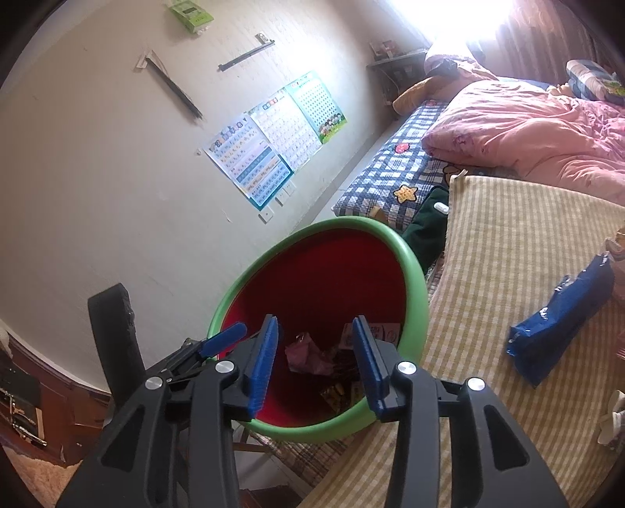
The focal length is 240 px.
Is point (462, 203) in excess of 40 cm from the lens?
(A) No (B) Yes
(A) No
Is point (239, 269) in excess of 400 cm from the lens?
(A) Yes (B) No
(B) No
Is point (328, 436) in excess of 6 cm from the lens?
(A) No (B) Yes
(B) Yes
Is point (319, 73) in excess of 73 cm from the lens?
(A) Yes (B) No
(A) Yes
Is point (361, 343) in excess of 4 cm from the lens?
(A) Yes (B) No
(A) Yes
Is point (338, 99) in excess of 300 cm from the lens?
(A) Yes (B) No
(B) No
